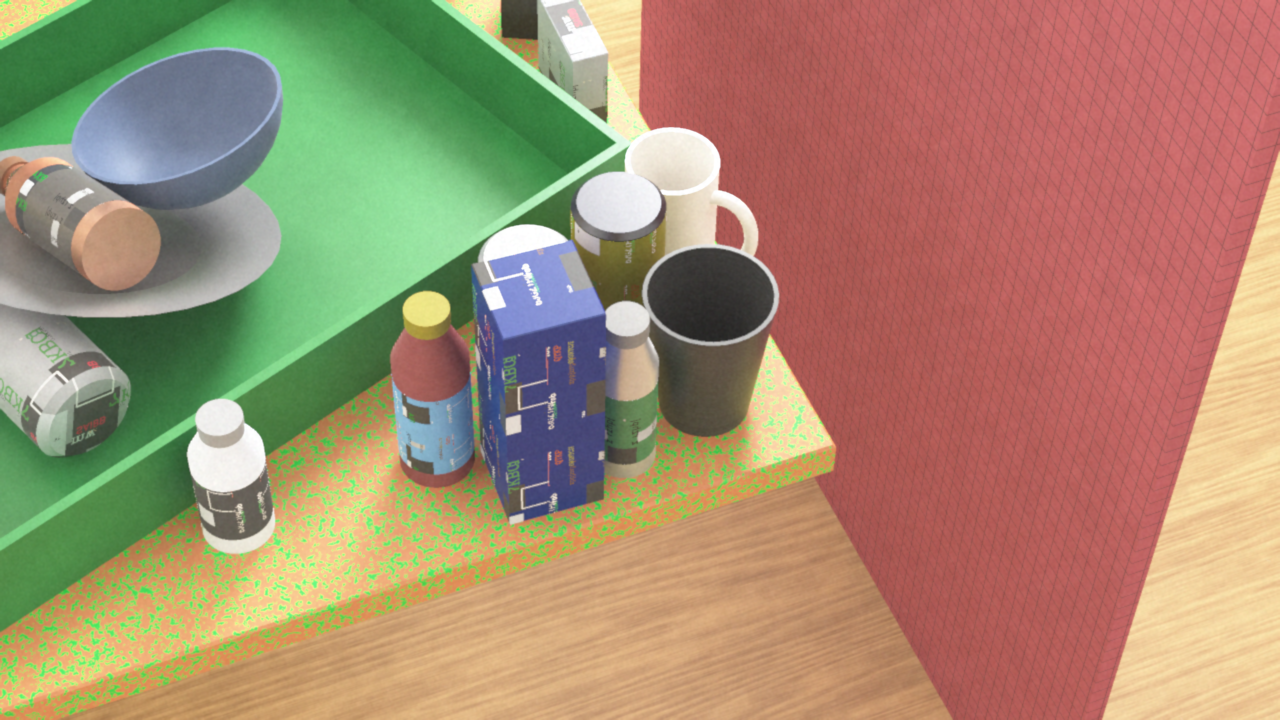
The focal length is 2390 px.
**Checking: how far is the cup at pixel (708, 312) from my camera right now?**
~1.67m.

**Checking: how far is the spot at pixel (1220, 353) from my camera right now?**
~2.76m.

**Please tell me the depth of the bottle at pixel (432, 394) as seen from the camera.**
~1.55m.

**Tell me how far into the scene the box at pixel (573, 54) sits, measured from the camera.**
~1.80m.

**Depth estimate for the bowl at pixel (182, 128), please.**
~1.77m.

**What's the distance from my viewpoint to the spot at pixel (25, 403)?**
~1.59m.

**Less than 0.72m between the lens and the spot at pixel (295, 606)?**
No.

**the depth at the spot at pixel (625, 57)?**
~3.07m.

